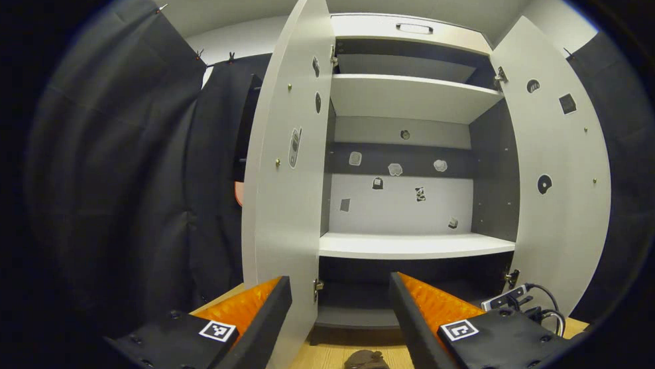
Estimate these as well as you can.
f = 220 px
Could you figure out which of pixel <357, 163> and pixel <356, 333> is farther away? Answer: Of pixel <357, 163> and pixel <356, 333>, the one sitting further away is pixel <357, 163>.
Compared with pixel <404, 200>, is pixel <313, 275> closer to the camera? Answer: Yes.
What's the range from the camera to the tall shoe cabinet at <410, 247>? Answer: The distance from the camera to the tall shoe cabinet at <410, 247> is 48.0 cm.
Taking depth into account, what's the distance between the tall shoe cabinet at <410, 247> and pixel <356, 333>? Answer: Taking depth into account, the tall shoe cabinet at <410, 247> and pixel <356, 333> are 37.1 cm apart.
How long would a straight line from pixel <321, 98> to pixel <518, 182> be? Answer: Between pixel <321, 98> and pixel <518, 182>, the distance is 56.6 cm.
How far apart, point to point, are pixel <436, 161> and pixel <357, 163>? Answer: The real-world distance between pixel <436, 161> and pixel <357, 163> is approximately 30.0 cm.
Give the depth of pixel <518, 182> relative to the camera. Answer: In camera coordinates, pixel <518, 182> has a depth of 39.9 cm.
Work out how far pixel <436, 161> is from the camera's viewpoint. Answer: The distance from the camera to pixel <436, 161> is 71.1 cm.
